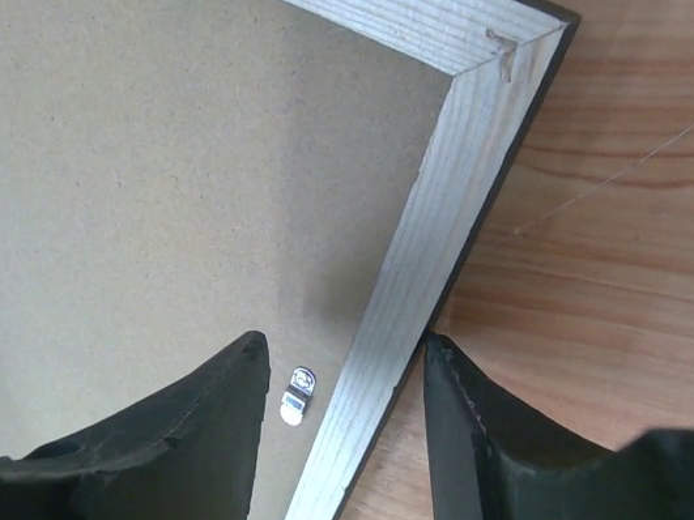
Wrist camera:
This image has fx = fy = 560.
(1) Compute the distance between the fingertips and the plain brown fibreboard backing board @ (x=118, y=145). In m, please. Use a full sentence.
Solution: The distance separating the plain brown fibreboard backing board @ (x=118, y=145) from the fingertips is 0.094 meters.
(2) Is the gap between the fingertips and the small metal clip @ (x=302, y=380) smaller than 0.017 meters? (Y/N)
Solution: N.
